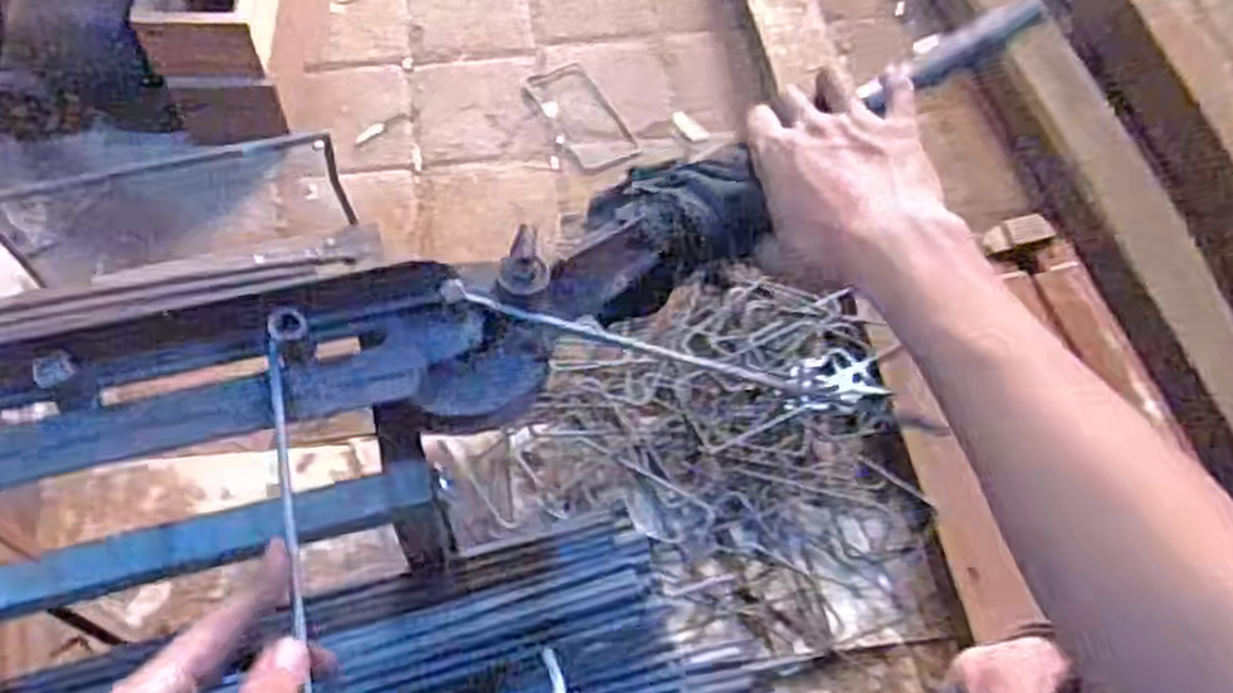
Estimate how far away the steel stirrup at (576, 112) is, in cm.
149.9
